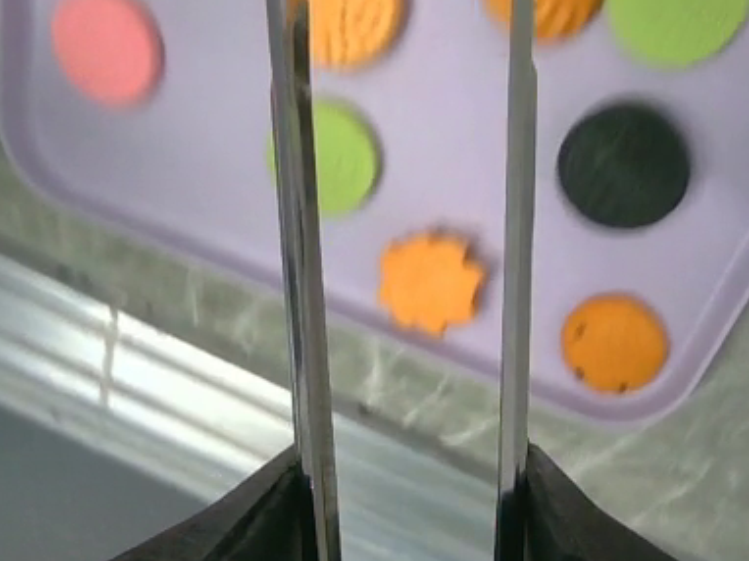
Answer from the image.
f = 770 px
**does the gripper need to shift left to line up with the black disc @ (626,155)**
Nope.

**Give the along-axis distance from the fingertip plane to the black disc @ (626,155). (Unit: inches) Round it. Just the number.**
6

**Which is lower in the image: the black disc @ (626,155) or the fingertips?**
The fingertips.

